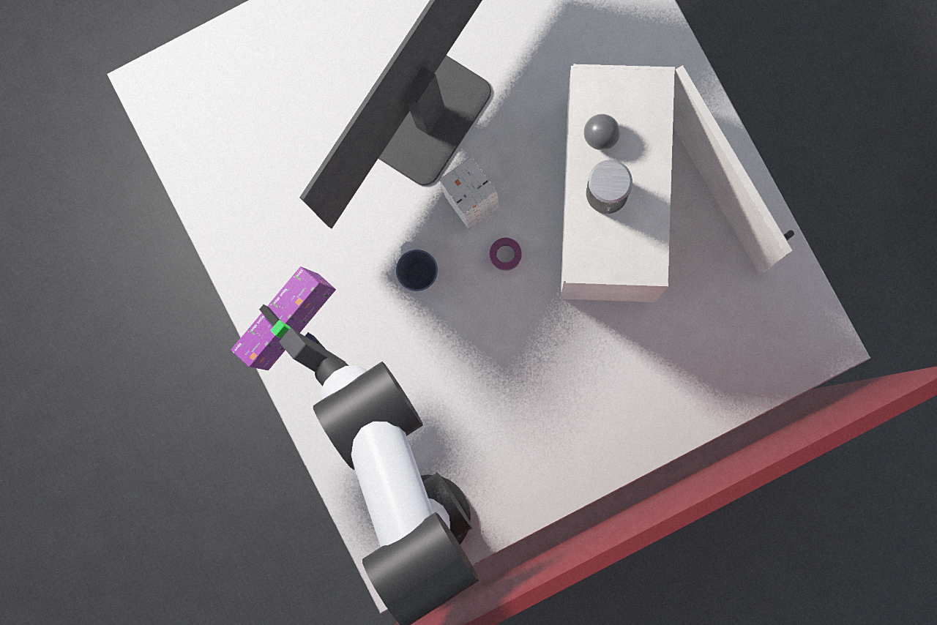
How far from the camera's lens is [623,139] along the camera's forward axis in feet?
8.330

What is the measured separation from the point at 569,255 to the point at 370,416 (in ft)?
1.509

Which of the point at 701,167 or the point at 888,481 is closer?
the point at 701,167

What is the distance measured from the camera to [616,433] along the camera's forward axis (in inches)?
110.05

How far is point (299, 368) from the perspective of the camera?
282.8cm

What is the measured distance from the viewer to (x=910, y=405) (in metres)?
2.236

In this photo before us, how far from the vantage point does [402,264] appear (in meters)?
2.772

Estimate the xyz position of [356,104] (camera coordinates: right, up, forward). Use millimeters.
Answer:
(-199, 369, 2860)

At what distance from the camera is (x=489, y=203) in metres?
2.710

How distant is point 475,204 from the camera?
8.643 feet

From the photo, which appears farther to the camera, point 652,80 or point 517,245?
point 517,245

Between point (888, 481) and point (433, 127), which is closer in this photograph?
point (433, 127)

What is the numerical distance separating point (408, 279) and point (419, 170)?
194 mm

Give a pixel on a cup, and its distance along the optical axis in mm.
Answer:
(416, 270), 2828 mm

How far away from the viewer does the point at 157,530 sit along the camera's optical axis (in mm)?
3687

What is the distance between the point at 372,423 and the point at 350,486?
56.4 centimetres

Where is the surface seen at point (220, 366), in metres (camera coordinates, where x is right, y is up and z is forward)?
(-0.570, -0.124, 3.710)

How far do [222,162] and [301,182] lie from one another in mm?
147

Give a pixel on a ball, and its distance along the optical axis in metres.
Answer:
(602, 132), 2.485 metres
